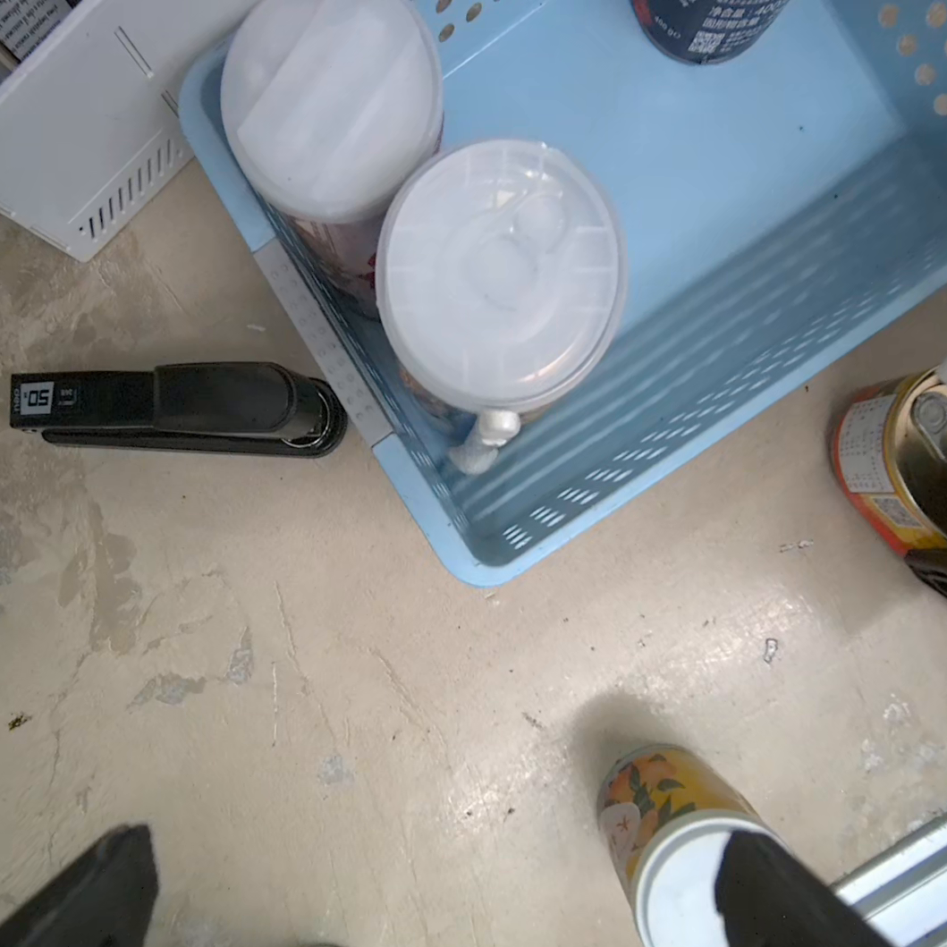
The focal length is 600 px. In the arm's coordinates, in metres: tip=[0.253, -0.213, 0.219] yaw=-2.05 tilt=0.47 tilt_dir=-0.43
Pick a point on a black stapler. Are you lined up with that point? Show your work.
Black stapler: at (177, 410)
Spot straight below the gripper: (456, 629)
Offset right in the picture ≈ -0.113 m
Offset up in the picture ≈ 0.094 m
Picture right, in the arm's axes = (cos(yaw), sin(yaw)) = (cos(-2.05), sin(-2.05)) = (-0.461, -0.887)
Picture up, in the arm's axes = (-sin(yaw), cos(yaw)) = (0.887, -0.461)
Move = offset right × picture right + offset up × picture up = -0.113 × (-0.461, -0.887) + 0.094 × (0.887, -0.461) = (0.135, 0.057) m
Target = tip + move = (0.253, -0.213) + (0.135, 0.057) = (0.388, -0.156) m
Length of the move = √(0.135² + 0.057²) = 0.147 m
Lined up (within 0.02 m)? 0.147 ≥ 0.02, so no
